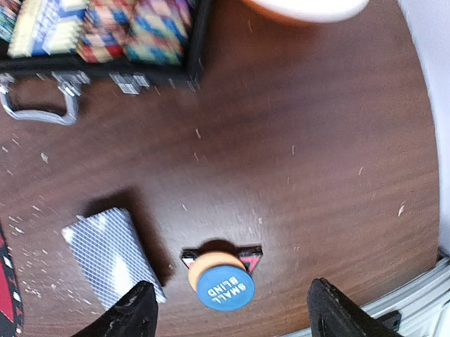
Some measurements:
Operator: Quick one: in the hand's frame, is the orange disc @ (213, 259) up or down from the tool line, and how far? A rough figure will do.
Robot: down: 5 centimetres
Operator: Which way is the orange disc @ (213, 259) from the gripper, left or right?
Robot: left
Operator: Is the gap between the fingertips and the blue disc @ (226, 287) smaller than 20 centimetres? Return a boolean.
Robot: true
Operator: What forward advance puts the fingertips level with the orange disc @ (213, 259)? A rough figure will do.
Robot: 7 centimetres
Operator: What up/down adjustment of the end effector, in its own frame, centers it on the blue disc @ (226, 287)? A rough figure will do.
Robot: down: 7 centimetres
